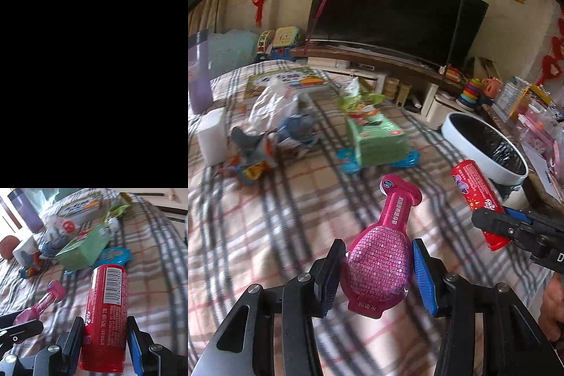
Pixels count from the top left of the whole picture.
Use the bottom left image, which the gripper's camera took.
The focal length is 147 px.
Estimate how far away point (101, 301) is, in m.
0.10
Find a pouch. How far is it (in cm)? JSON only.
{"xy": [43, 307], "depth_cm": 15.5}
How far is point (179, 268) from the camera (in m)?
0.15
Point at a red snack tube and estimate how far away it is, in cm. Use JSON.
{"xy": [106, 317], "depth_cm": 9.7}
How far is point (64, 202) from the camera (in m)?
0.60
